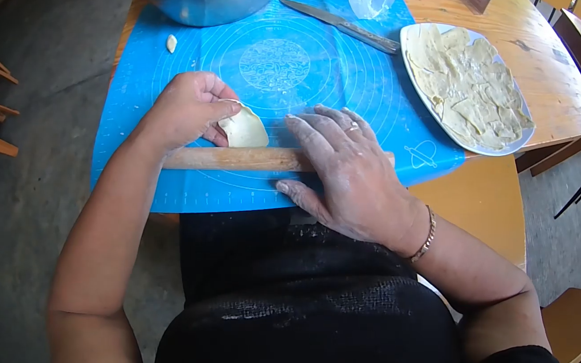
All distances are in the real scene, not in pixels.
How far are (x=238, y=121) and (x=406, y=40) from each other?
269 mm

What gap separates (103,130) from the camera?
1.035ft

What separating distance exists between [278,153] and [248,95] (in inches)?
4.10

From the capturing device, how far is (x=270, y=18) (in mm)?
367

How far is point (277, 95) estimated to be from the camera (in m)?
0.329

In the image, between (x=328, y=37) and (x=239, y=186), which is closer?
(x=239, y=186)

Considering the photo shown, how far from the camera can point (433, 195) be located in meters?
0.603

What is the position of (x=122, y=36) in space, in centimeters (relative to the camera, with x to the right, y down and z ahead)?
(-29.6, -26.1, 37.2)

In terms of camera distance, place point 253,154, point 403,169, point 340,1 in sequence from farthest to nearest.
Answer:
point 340,1 → point 403,169 → point 253,154

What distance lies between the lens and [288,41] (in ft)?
1.173

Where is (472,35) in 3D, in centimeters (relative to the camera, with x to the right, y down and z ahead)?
(33.0, -25.4, 35.6)

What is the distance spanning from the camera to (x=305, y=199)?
25.8cm

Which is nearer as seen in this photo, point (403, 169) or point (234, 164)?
point (234, 164)

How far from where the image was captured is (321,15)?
36.8cm

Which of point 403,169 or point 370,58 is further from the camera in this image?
point 370,58

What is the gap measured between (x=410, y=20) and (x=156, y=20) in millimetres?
441

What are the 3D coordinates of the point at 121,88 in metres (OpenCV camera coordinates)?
(-0.249, -0.139, 0.332)

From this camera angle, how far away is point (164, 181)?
0.963 feet

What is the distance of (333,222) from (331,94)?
16.9 centimetres

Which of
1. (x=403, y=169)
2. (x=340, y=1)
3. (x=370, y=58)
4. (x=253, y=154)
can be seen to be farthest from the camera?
(x=340, y=1)

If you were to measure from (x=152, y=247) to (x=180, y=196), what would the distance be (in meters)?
0.786

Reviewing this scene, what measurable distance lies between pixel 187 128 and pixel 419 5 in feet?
1.549

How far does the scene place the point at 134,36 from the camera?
1.210ft
